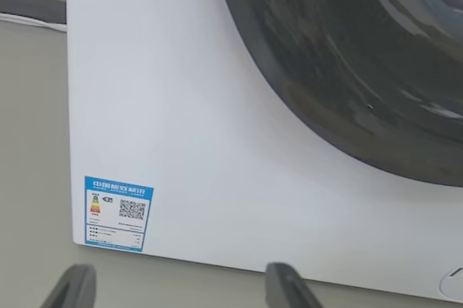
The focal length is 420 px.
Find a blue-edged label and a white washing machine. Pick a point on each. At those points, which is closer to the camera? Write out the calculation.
Blue-edged label: at (118, 214), depth: about 43.2 cm
White washing machine: at (242, 131), depth: about 33.8 cm
Compare the depths: 33.8 < 43.2
Answer: white washing machine
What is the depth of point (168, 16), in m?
0.27
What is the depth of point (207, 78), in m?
0.30
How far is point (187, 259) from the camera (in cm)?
49.1
